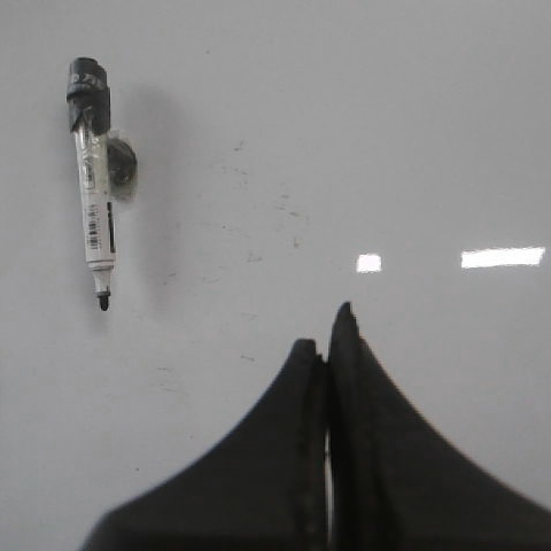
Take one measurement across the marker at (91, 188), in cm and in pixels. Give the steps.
Actual size ≈ 13.3 cm
Edges: (86, 57), (95, 293)
Apparent size = sqrt((95 - 86)^2 + (293 - 57)^2) = 236 px
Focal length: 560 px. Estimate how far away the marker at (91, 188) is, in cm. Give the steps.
Depth = focal length * actual size / apparent size = 560 * 13.3 / 236 = 31.6 cm
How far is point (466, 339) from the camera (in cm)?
32.8
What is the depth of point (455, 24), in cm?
34.6
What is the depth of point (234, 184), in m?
0.335
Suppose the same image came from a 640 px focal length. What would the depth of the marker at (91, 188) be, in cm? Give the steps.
Depth = focal length * actual size / apparent size = 640 * 13.3 / 236 = 36.1 cm
